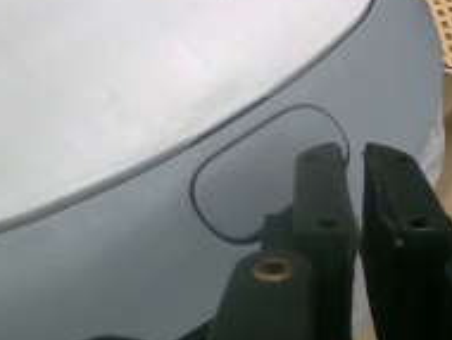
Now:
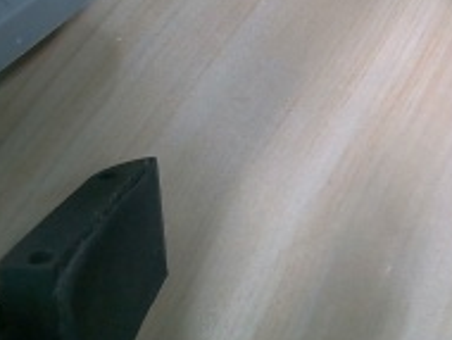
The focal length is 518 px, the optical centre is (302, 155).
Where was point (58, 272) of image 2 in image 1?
on the gripper
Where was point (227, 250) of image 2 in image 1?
out of view
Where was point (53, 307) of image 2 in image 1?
on the gripper
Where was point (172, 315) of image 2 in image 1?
out of view
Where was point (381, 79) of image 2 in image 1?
out of view
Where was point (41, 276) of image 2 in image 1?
on the gripper
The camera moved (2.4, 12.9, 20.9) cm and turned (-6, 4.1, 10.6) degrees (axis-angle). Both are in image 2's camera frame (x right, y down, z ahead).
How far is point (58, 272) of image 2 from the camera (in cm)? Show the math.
In image 1: it moves with the camera, so can't triangulate
Depth by eye ~ 6.1 cm
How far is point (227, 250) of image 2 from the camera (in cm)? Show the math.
In image 1: out of view, so can't triangulate
Depth by eye ~ 12.2 cm
